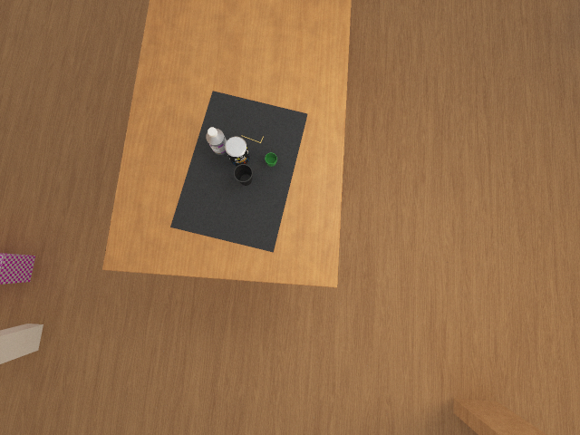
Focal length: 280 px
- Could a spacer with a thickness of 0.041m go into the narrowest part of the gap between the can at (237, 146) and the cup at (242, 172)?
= No.
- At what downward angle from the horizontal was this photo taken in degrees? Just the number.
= 81
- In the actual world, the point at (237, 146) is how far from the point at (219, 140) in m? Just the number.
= 0.070
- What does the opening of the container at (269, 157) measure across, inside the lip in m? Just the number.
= 0.041
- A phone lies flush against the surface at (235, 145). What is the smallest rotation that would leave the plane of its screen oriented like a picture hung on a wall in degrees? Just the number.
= 90
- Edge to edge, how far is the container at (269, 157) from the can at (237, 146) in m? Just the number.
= 0.061
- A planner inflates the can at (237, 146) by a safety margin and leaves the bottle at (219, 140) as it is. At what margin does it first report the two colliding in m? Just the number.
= 0.018
